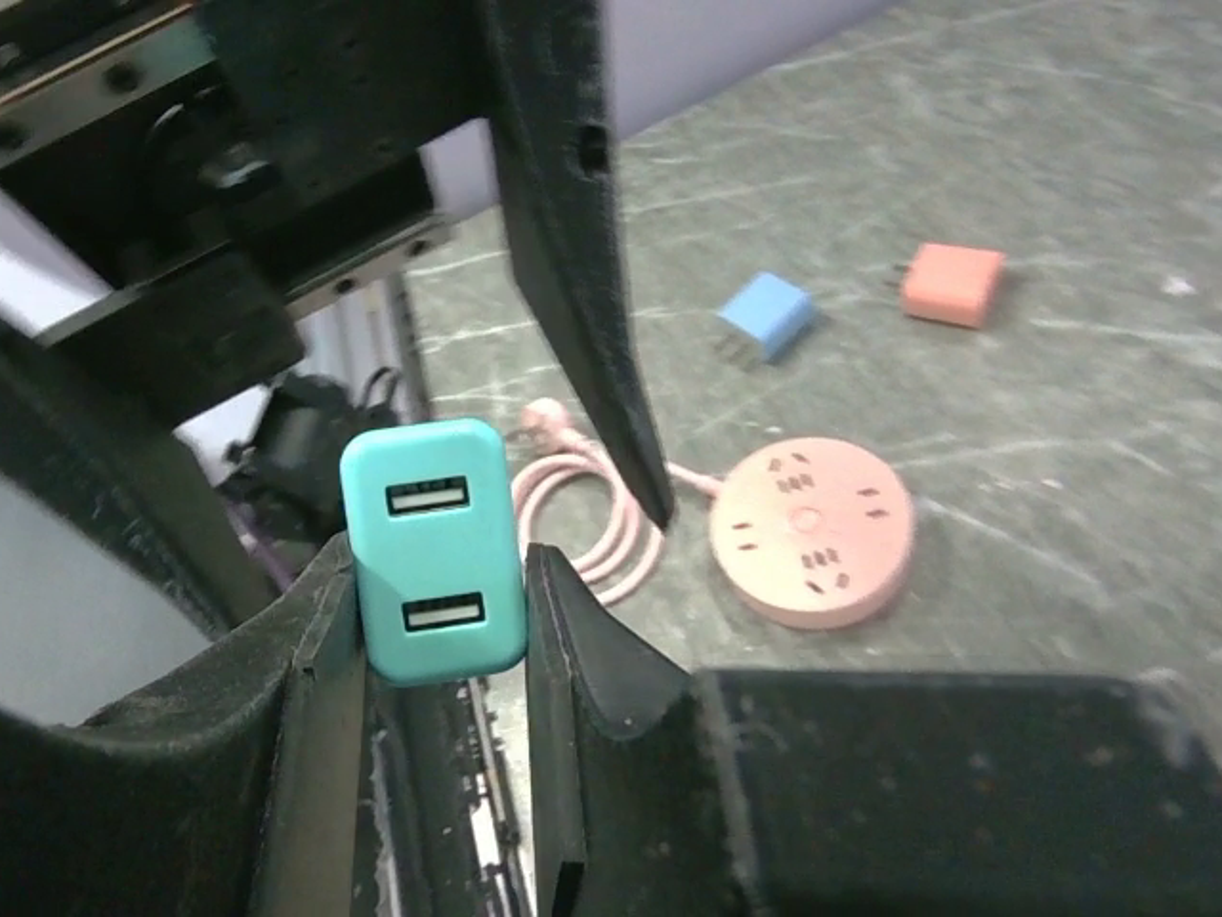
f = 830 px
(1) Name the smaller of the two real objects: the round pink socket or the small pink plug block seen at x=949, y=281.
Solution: The small pink plug block
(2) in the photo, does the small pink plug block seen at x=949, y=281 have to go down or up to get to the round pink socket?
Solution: Down
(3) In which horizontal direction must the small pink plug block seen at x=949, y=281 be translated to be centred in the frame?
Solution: Left
